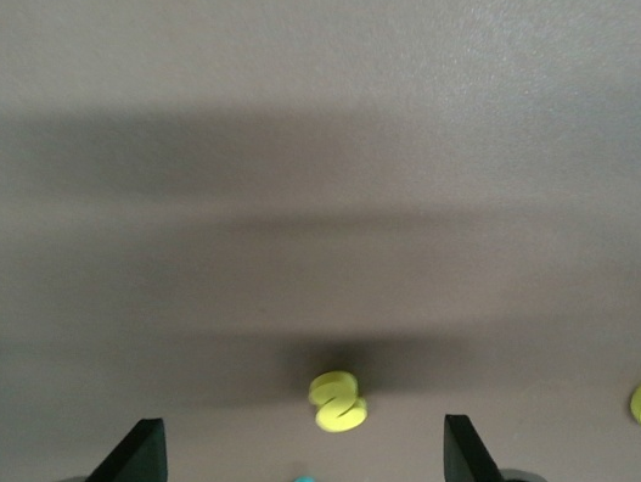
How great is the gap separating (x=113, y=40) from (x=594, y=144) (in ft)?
0.566

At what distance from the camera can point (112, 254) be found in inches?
7.28

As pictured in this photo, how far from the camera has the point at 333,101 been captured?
16.6 centimetres

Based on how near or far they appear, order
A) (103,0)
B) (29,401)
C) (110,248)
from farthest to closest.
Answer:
(29,401) → (110,248) → (103,0)

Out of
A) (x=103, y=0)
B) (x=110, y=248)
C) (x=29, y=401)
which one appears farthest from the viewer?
(x=29, y=401)

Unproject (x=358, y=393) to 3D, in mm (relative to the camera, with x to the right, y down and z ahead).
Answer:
(16, 65, 200)

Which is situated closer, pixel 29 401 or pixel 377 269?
pixel 377 269

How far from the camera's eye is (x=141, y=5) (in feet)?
0.519

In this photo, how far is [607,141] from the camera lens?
0.547ft

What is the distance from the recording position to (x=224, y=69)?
16.4 centimetres

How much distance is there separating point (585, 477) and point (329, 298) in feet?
0.492

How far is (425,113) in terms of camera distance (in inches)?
6.53

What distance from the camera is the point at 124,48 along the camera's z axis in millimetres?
162

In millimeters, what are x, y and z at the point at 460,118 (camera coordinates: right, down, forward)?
(50, -43, 166)

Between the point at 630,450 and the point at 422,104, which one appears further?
the point at 630,450

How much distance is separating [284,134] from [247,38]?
3.4 centimetres

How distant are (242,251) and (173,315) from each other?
0.133ft

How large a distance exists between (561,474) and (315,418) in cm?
11.8

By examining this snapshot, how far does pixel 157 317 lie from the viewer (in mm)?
192

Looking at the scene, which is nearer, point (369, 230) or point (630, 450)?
point (369, 230)

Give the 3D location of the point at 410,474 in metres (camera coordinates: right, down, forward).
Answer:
(0.042, 0.107, 0.213)

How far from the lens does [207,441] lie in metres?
0.210

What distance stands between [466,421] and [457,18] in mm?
130
